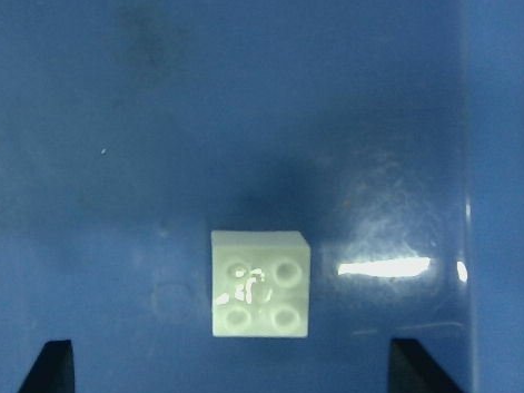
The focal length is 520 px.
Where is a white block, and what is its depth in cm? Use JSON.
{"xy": [260, 267], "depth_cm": 16.9}
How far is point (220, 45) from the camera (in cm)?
17.9
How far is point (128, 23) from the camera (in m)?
0.18
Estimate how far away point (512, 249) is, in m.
0.17
